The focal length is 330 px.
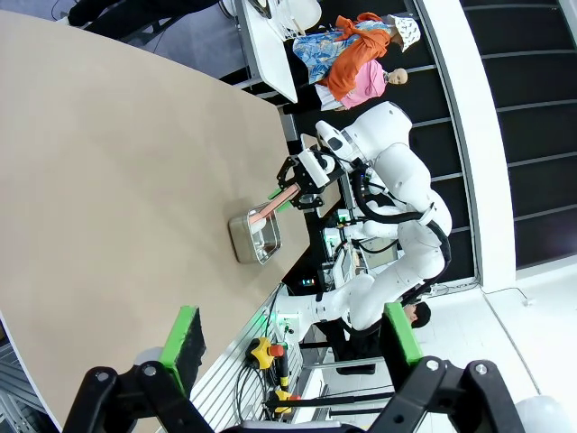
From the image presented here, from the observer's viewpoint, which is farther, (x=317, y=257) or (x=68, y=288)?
(x=317, y=257)

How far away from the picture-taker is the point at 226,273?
675mm

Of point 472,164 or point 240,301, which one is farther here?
point 472,164

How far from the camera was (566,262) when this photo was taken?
386.3 cm

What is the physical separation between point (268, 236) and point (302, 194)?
19.9 centimetres

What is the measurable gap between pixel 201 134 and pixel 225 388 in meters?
0.659

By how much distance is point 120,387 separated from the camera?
0.095 metres

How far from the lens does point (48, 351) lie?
268 mm

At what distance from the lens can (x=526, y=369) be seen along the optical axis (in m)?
2.540

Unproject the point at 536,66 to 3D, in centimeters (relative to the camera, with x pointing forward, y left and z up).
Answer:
(343.5, -370.6, 230.3)

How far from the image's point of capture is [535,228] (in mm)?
3971

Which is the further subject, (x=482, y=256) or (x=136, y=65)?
(x=482, y=256)

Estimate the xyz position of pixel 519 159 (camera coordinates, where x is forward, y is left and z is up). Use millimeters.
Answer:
(3846, -3369, 903)

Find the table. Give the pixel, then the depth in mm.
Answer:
(109, 179), 413 mm

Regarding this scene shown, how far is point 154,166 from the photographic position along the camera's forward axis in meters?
0.515

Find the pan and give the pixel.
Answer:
[254,239]

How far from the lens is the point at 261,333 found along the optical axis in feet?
3.595

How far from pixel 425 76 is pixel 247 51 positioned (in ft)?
12.848

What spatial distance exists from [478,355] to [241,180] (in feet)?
11.951
